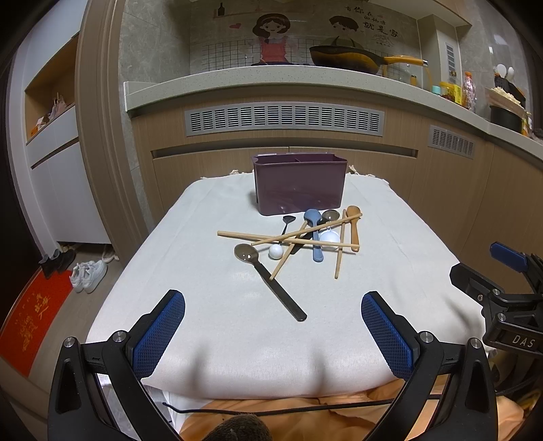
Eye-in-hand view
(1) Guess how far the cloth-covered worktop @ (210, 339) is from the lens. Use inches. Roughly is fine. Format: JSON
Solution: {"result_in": 8}
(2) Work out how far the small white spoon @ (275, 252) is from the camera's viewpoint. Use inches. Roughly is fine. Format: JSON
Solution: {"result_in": 12}
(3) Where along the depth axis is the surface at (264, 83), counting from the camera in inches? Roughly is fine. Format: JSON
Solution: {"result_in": 18}
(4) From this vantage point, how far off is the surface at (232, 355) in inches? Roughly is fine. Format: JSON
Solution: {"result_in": 7}
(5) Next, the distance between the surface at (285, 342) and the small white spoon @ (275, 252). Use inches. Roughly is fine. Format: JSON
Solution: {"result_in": 5}
